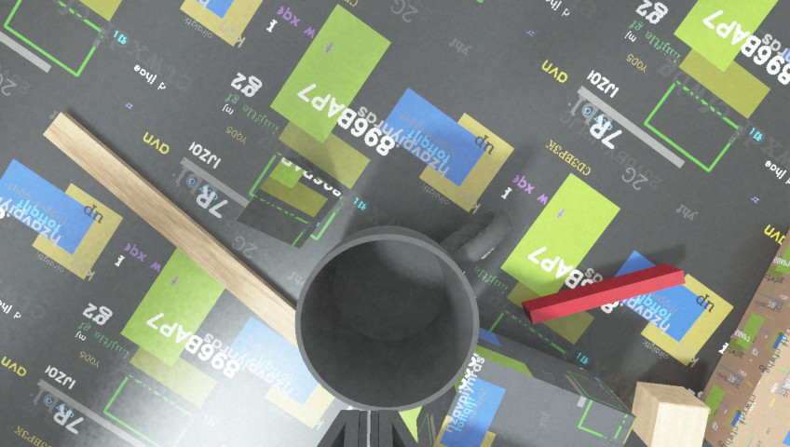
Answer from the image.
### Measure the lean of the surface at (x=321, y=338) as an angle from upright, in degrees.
4 deg

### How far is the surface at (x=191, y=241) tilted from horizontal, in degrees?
0 deg

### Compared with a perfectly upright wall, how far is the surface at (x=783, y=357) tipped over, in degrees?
90 deg

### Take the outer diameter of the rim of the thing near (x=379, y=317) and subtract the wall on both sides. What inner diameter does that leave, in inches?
3.2 inches

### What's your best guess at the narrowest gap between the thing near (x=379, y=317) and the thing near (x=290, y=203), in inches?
0.8 inches

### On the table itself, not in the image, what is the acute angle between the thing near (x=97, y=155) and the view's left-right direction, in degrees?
42 deg

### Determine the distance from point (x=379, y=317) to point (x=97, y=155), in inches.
7.6 inches

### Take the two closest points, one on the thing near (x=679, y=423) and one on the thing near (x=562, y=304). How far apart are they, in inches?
2.4 inches

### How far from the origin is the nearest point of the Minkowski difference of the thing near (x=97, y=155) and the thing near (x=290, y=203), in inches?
1.1 inches

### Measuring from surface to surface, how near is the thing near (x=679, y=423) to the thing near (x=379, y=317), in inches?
5.0 inches

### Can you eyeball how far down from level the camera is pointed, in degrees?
83 deg

